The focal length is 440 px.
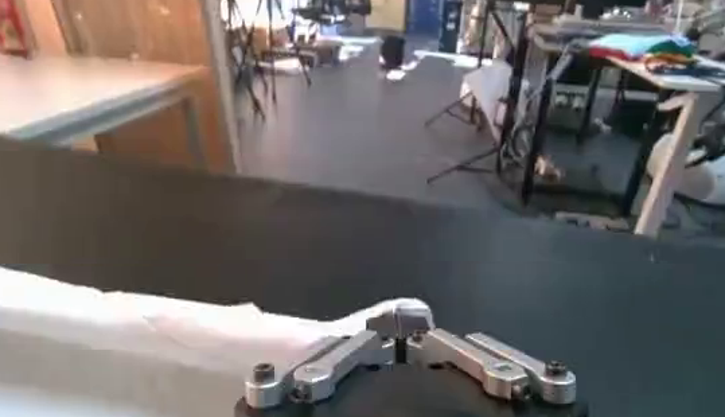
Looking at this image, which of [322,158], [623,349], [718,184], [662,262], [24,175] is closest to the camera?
[623,349]

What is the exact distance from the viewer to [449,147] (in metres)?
3.15

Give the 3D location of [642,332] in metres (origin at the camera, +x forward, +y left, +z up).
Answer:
(0.345, -0.227, -0.101)

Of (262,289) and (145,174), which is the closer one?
(262,289)

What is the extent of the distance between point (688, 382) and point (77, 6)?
1.78m

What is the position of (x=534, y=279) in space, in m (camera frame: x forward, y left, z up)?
(0.405, -0.161, -0.066)

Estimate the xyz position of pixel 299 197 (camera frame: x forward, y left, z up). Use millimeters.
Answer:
(541, 77, 14)

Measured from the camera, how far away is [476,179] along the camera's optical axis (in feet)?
8.84

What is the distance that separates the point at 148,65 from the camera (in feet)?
4.06

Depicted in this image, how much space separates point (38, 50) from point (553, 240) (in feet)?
5.44

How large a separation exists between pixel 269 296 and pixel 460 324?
0.534ft

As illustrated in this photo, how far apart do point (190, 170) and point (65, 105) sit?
0.46 metres

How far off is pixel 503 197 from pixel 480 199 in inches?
5.38

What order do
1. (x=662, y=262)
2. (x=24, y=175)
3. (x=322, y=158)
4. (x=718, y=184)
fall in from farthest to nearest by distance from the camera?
(x=322, y=158) → (x=718, y=184) → (x=24, y=175) → (x=662, y=262)

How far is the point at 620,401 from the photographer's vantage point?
0.946 ft

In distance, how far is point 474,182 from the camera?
2.65 m

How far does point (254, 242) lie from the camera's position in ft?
1.48

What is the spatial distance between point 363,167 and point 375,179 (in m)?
0.17

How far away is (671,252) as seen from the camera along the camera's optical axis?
448 mm

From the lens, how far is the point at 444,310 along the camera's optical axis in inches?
14.37

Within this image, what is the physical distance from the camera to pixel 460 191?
2543mm

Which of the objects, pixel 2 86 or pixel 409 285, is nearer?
pixel 409 285

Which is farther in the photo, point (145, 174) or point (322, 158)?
point (322, 158)
